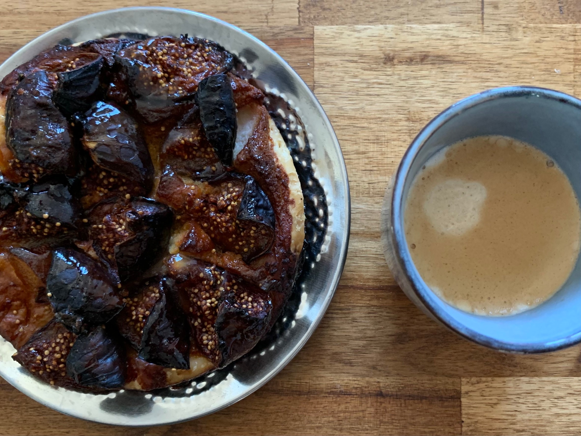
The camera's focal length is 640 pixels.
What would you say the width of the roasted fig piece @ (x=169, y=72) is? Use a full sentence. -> The physical width of the roasted fig piece @ (x=169, y=72) comes out to 28mm.
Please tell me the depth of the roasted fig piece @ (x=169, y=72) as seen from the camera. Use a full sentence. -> The roasted fig piece @ (x=169, y=72) appears at a camera distance of 226mm.
